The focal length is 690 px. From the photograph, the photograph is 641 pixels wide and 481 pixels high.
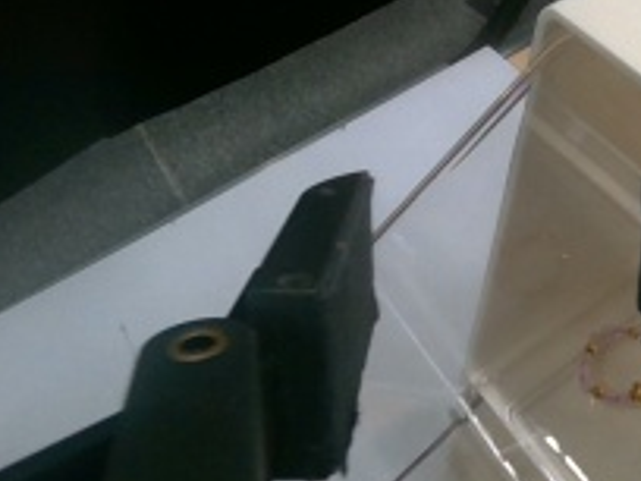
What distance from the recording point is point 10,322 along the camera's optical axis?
16.97 inches

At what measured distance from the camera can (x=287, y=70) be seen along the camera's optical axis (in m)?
1.40

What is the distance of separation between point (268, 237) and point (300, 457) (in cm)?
34.5

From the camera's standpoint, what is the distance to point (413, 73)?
132.9 centimetres

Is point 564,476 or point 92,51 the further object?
point 92,51

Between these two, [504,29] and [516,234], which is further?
[504,29]

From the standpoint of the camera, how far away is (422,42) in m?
1.37

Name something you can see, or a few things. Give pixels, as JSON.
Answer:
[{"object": "small bead ring", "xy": [620, 366]}]

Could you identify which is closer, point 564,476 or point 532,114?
point 532,114

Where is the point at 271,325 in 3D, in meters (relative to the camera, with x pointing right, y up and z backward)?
(-0.005, -0.009, -0.076)

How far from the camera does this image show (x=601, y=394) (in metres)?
0.19

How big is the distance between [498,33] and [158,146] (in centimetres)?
66.9

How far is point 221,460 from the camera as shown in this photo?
5.7 cm

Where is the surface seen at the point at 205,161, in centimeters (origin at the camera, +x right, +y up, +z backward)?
(-20.3, 14.7, -131.0)

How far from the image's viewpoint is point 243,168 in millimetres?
1287

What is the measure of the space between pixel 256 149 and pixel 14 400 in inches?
37.06

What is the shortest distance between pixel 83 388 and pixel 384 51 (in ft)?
3.65

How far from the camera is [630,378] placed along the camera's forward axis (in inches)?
7.55
